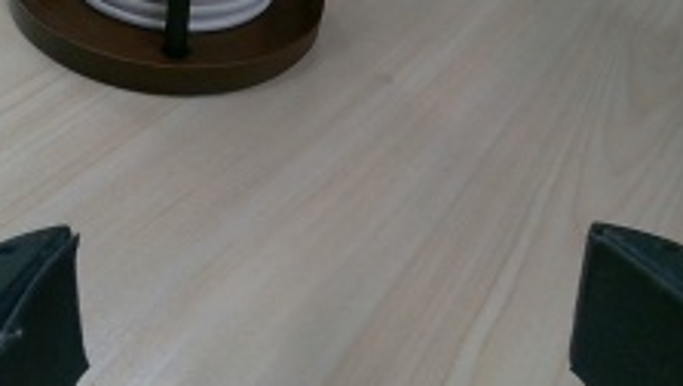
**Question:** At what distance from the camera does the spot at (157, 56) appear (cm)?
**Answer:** 19.4

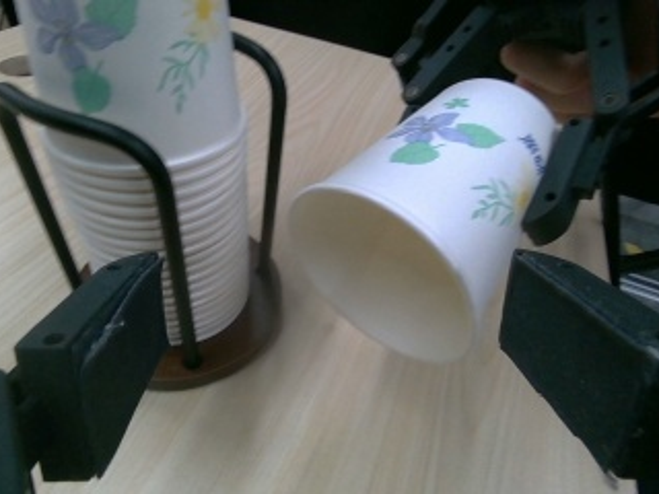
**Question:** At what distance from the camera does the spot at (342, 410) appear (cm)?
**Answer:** 20.9

